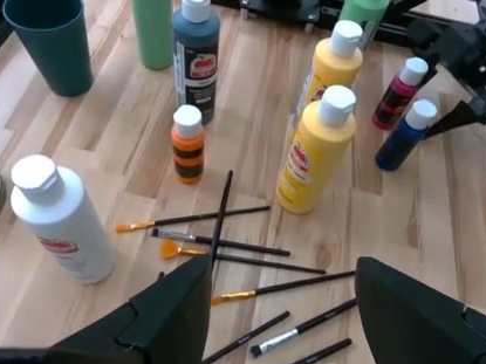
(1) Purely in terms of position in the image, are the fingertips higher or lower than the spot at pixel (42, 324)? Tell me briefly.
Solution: In the image, the fingertips appear higher than the spot at pixel (42, 324).
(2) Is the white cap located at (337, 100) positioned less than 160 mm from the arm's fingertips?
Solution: No.
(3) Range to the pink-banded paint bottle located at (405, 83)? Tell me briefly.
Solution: That's 465 mm.
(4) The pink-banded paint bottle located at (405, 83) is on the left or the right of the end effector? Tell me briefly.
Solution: Right, that's it.
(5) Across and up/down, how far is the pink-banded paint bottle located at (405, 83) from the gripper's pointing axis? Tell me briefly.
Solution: The gripper should go 179 mm right and 48 mm up.
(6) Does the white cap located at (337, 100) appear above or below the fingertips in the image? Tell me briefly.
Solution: In the image, the white cap located at (337, 100) is above the fingertips.
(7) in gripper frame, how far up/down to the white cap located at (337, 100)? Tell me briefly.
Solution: The gripper should go 37 mm up.
